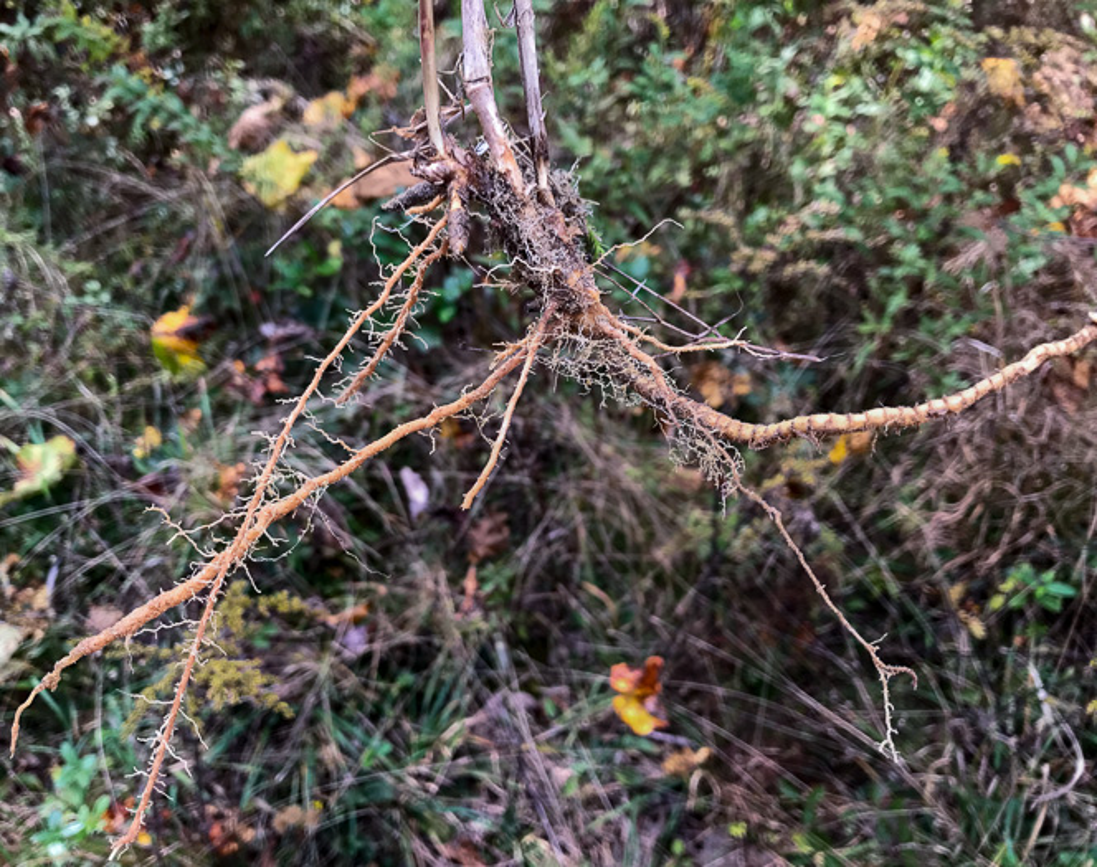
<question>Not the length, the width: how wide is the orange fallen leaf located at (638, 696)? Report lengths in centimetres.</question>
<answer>roughly 4.0 cm</answer>
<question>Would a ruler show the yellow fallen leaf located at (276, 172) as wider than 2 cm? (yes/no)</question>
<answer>yes</answer>
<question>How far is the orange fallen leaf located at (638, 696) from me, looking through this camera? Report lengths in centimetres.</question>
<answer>roughly 62.3 cm</answer>
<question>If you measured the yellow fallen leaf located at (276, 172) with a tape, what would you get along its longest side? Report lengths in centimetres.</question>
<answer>roughly 7.0 cm</answer>
